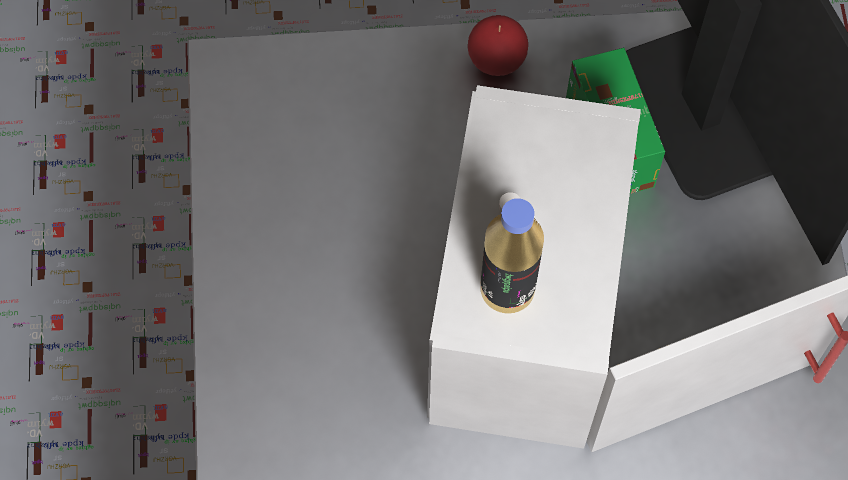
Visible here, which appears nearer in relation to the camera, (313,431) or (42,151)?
(313,431)

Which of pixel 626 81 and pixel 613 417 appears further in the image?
pixel 626 81

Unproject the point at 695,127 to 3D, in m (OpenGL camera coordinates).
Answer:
(0.328, 0.136, -2.051)

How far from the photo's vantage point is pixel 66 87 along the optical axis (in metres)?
2.926

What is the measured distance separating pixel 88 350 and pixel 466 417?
1046mm

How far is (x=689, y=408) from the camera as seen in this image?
1.889 meters

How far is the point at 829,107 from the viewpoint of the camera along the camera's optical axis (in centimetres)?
174.0

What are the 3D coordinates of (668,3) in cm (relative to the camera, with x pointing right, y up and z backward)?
(43.4, 41.9, -300.6)

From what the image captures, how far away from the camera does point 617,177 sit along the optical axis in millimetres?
1760

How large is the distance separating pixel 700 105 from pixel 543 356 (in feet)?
1.600

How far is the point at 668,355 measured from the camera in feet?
5.511

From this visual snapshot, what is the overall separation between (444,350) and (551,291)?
0.125 meters

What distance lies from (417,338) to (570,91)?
0.357m

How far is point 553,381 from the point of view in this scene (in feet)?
5.622

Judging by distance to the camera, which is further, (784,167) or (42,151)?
(42,151)

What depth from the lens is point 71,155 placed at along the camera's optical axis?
113.08 inches

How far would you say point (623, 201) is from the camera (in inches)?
68.85
